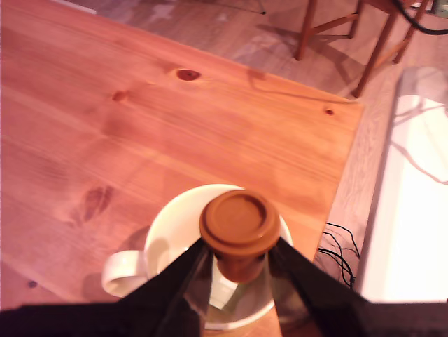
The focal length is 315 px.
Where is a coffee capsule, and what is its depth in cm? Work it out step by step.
Position in the image: (238, 236)
Edges: (213, 250), (278, 214)
Size in the image = sqrt((278 - 213)^2 + (250 - 214)^2) = 74 px
Actual size: about 2.6 cm
Distance from the camera = focal length * actual size / size in the image = 315 * 2.6 / 74 = 11.1 cm
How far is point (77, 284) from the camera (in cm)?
23.6
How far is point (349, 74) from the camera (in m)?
1.538
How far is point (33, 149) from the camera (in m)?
0.307
